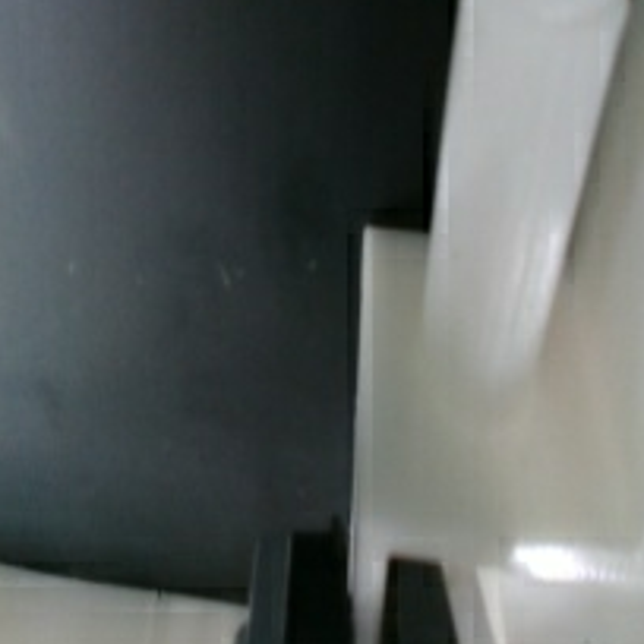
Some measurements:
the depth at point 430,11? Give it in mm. approximately 65 millimeters
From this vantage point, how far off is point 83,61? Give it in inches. approximately 2.9 inches
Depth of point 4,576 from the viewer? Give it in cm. approximately 13.3 centimeters
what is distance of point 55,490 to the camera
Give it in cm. approximately 12.1 centimeters
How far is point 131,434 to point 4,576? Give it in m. approximately 0.053 meters
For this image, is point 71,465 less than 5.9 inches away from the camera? yes
